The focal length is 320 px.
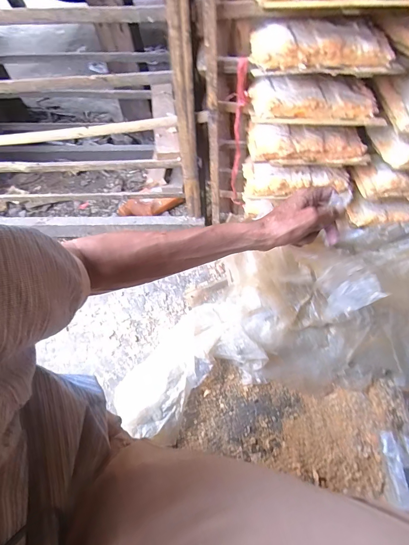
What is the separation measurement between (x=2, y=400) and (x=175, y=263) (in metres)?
0.26

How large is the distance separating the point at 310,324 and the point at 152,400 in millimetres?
373

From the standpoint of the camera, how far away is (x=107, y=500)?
298mm

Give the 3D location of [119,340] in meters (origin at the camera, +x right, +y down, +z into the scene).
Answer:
(-0.204, 0.163, 0.760)

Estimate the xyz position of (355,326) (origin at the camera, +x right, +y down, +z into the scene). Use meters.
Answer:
(0.327, 0.117, 0.684)

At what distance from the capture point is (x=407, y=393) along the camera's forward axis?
0.54m

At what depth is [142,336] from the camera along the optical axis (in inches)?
30.14

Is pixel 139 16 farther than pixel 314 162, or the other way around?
pixel 314 162

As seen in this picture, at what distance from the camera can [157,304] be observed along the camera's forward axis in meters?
0.81

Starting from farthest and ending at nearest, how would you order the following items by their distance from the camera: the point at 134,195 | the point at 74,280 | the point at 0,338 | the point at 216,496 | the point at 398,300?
the point at 134,195, the point at 398,300, the point at 74,280, the point at 216,496, the point at 0,338

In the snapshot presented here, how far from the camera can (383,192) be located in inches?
25.55

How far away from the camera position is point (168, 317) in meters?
0.79

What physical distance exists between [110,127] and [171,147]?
139 millimetres

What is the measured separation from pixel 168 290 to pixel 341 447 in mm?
508

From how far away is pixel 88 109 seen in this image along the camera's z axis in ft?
3.88

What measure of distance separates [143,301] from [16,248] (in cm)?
59.0

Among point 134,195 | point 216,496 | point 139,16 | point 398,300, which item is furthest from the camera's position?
point 134,195

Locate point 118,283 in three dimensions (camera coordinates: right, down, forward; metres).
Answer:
(-0.118, 0.015, 0.433)

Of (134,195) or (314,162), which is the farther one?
(134,195)

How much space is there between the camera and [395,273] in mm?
663

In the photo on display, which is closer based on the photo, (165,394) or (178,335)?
(165,394)

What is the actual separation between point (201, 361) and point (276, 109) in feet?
1.65

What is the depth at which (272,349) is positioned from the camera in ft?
2.25
